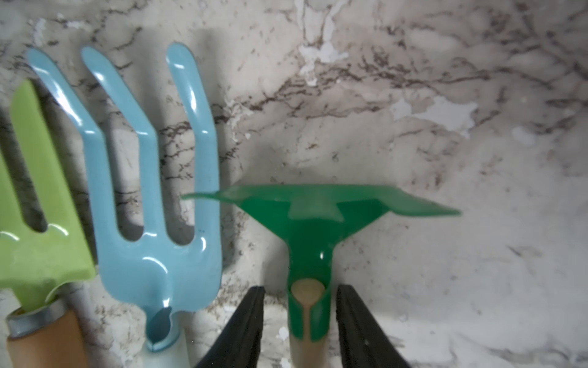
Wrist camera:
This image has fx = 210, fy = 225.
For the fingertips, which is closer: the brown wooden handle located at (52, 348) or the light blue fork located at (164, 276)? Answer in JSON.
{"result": "light blue fork"}
